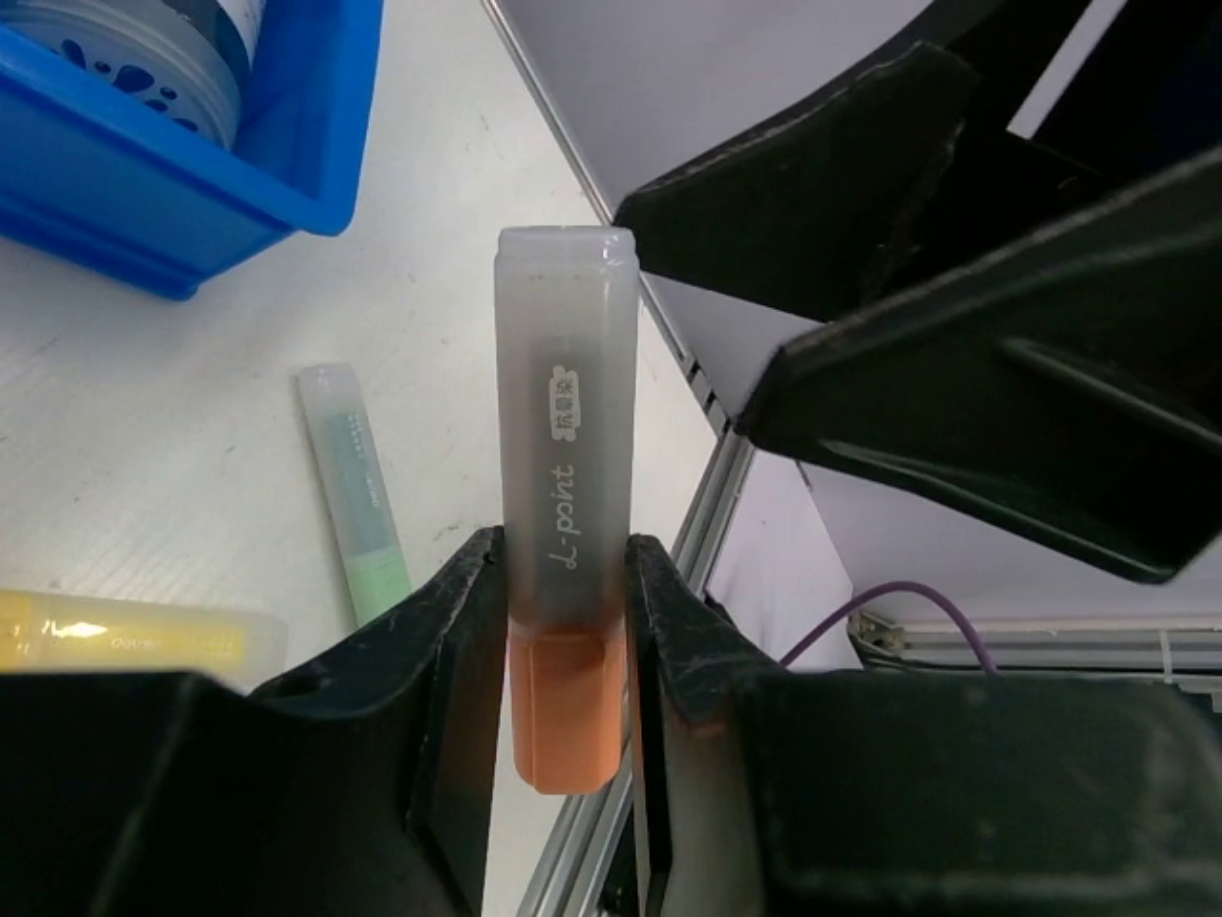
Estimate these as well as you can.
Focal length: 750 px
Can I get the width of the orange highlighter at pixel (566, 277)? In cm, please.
My estimate is 2.2 centimeters.
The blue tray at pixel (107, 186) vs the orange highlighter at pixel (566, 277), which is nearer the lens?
The orange highlighter is nearer.
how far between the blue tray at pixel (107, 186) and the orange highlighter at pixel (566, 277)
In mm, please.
Estimated: 144 millimeters.
